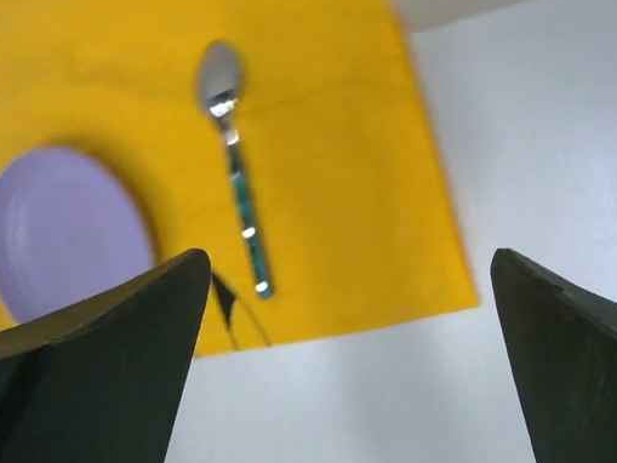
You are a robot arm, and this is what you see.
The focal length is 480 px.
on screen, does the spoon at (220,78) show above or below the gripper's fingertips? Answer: The spoon at (220,78) appears above the gripper's fingertips in the picture.
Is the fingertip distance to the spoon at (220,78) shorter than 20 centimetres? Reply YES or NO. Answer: NO
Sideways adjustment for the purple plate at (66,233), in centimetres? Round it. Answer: The left-right offset of the purple plate at (66,233) with respect to the end effector is 28 centimetres left.
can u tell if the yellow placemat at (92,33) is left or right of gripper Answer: Aligning the TCP with the yellow placemat at (92,33) requires a shift to the left.
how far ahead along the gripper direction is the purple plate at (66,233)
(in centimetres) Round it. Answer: The approach-axis offset between the TCP and the purple plate at (66,233) is 18 centimetres.
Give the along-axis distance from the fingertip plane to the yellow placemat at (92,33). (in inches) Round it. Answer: In the gripper's forward direction, the gap from the tips to the yellow placemat at (92,33) measures 11 inches.
